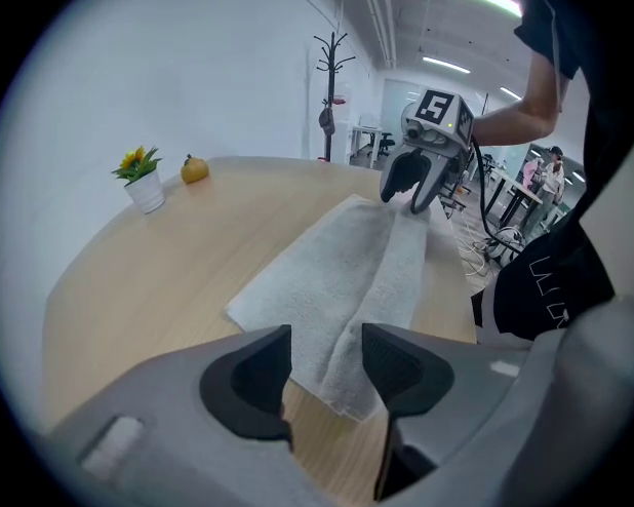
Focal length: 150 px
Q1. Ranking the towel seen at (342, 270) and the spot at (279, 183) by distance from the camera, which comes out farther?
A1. the spot at (279, 183)

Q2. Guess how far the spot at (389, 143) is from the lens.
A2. 328.5 centimeters

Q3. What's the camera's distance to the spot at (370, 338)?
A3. 8.0 centimeters

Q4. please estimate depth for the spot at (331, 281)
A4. 16.9 centimeters

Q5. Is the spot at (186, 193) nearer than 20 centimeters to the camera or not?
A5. no

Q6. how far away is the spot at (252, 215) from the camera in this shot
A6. 26.7 centimeters

